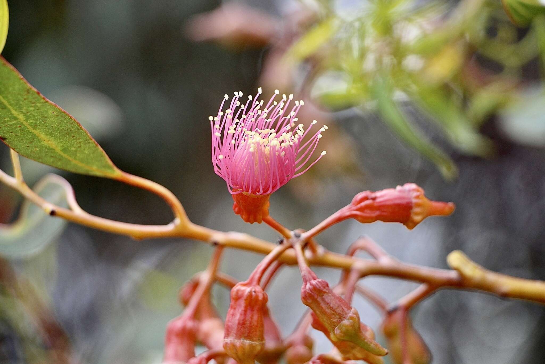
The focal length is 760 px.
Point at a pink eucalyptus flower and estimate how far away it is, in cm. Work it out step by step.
Pixel: (260, 149)
Edges: (242, 217), (276, 90)
Apparent span = sqrt((276 - 242)^2 + (217 - 90)^2) = 131 px
Physical span: about 3.6 cm
Distance = focal length * physical span / apparent span = 760 * 3.6 / 131 = 20.9 cm
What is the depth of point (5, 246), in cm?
26.7
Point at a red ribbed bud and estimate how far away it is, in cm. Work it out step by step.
Pixel: (397, 206)
Edges: (349, 205), (454, 206)
Apparent span = sqrt((454 - 349)^2 + (206 - 205)^2) = 105 px
Physical span: about 2.9 cm
Distance = focal length * physical span / apparent span = 760 * 2.9 / 105 = 21.0 cm
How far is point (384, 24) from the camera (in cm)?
31.1
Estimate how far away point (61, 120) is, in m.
0.20
